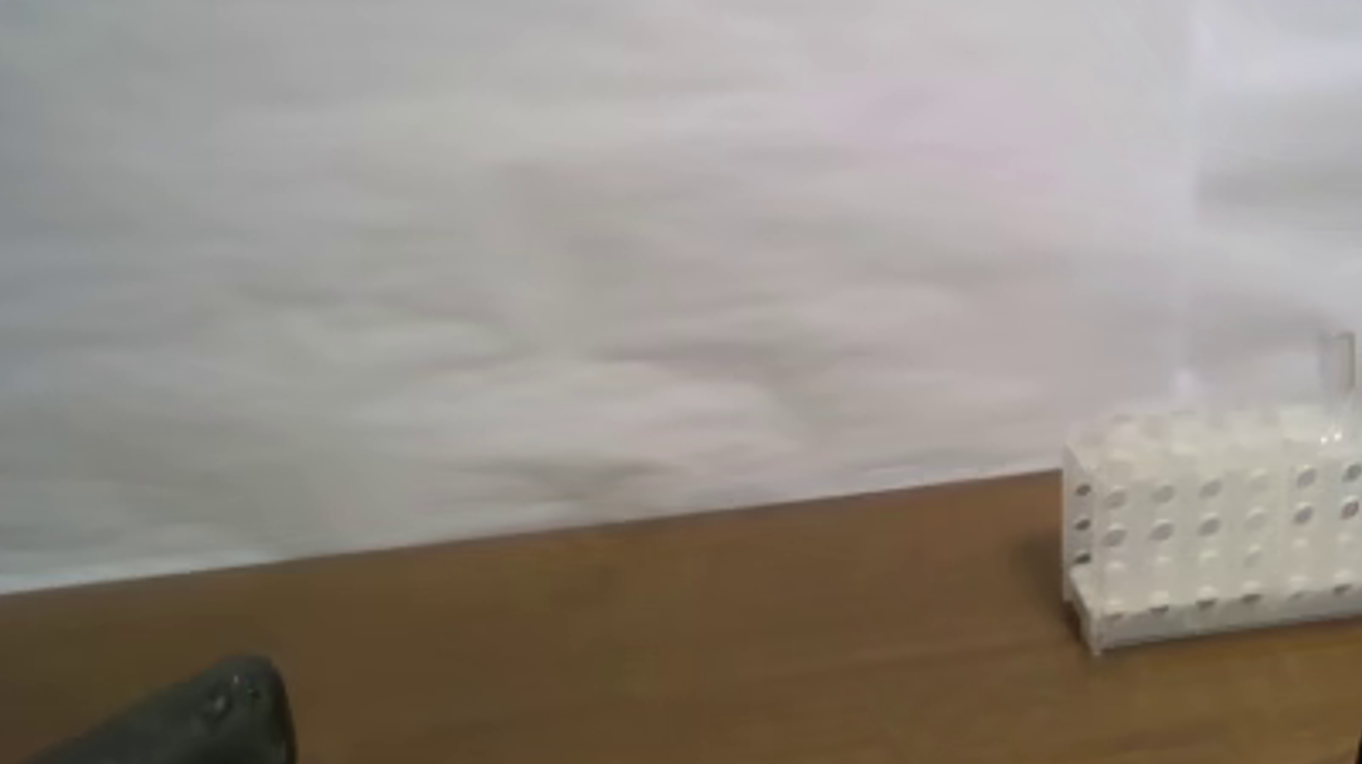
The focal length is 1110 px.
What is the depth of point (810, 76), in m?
0.59
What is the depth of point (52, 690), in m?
0.55
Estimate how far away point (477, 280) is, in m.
0.61
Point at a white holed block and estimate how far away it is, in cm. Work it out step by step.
Pixel: (1261, 517)
Edge pixels: (1263, 412), (1278, 622)
Size in pixels = sqrt((1278 - 1263)^2 + (622 - 412)^2) = 211 px
Actual size ≈ 10.0 cm
Depth = focal length * actual size / size in pixels = 1110 * 10.0 / 211 = 52.6 cm
